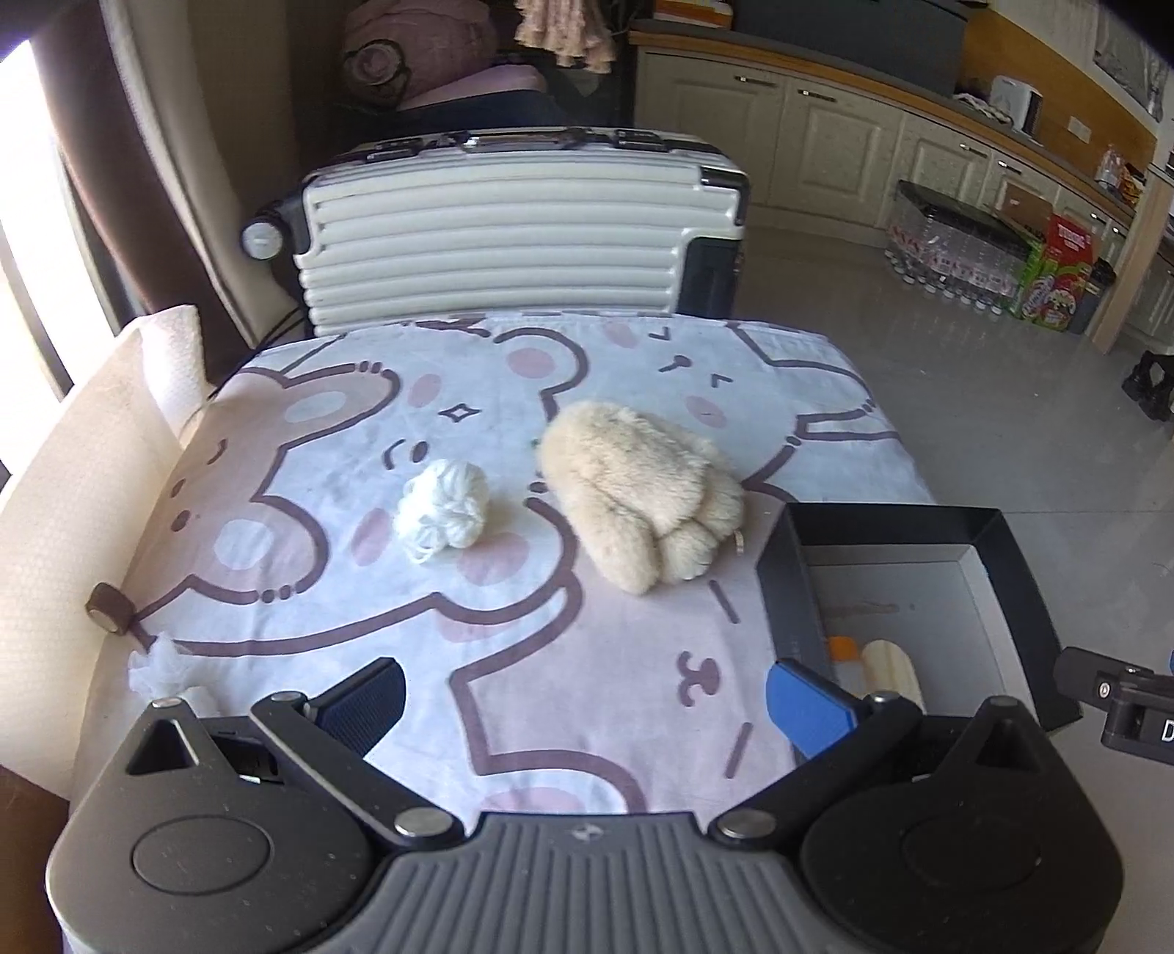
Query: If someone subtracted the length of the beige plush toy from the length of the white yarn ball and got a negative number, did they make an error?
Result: No.
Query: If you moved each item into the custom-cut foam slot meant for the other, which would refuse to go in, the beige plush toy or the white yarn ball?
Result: The beige plush toy.
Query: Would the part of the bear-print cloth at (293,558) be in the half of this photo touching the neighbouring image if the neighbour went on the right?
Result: No.
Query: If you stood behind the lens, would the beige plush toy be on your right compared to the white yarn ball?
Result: Yes.
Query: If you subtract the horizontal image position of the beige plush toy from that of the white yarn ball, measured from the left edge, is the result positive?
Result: No.
